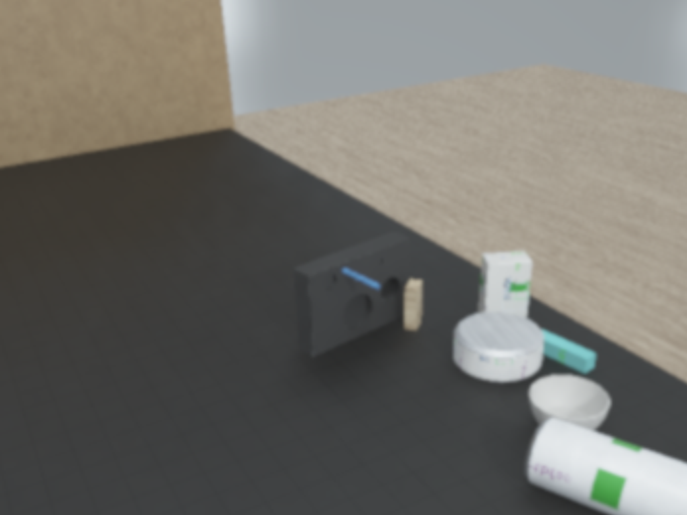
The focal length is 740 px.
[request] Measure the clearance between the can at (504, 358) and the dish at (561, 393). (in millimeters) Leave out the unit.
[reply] 38
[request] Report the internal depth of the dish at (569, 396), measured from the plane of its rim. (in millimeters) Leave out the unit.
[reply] 27
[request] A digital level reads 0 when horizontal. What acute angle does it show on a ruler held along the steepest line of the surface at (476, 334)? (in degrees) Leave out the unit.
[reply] 1
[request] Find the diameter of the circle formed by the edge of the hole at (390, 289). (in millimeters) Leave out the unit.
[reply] 28
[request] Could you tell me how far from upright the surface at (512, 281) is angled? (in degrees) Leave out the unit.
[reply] 0
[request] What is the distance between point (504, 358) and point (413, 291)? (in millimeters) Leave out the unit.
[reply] 133
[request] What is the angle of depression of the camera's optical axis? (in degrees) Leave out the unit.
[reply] 24
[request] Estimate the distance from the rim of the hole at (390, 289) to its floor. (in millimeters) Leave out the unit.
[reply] 15
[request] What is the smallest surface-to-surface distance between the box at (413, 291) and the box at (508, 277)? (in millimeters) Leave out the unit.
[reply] 65
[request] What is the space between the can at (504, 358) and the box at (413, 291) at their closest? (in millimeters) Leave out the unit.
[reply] 56
